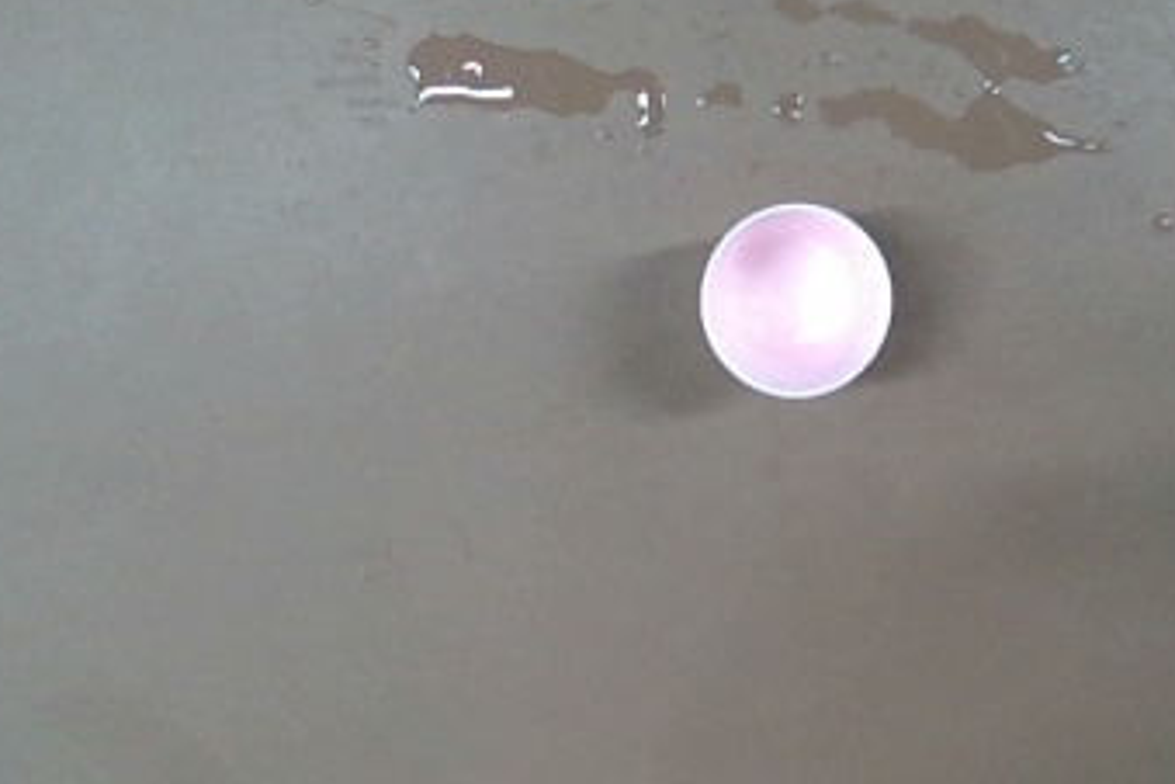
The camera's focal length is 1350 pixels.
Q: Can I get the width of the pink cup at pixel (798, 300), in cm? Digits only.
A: 8.0
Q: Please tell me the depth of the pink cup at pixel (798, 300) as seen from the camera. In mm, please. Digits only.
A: 573
